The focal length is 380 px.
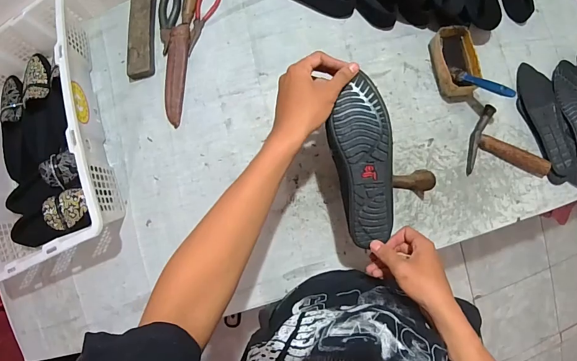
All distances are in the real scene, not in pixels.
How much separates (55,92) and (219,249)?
0.584 metres

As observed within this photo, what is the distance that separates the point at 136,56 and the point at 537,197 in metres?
0.847

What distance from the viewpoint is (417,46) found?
0.692m

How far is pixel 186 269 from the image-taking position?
0.376 m

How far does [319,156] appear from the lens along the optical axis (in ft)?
2.259

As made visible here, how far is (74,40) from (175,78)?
0.800 ft

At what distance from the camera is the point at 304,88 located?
45.5cm

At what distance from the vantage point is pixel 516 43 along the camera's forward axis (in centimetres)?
67.5

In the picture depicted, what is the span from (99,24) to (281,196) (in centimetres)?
56.7

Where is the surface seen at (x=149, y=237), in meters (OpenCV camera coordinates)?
(-0.272, 0.105, 0.703)

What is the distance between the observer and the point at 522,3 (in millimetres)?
666

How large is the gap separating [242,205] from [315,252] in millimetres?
300

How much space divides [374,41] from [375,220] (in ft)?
1.242

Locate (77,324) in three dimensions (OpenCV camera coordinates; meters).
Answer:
(-0.484, 0.300, 0.710)

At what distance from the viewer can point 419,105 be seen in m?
0.682

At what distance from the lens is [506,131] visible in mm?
666

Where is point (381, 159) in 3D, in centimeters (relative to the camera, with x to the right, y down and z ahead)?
(12.2, -2.8, 49.4)

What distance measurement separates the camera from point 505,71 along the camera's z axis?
26.39 inches
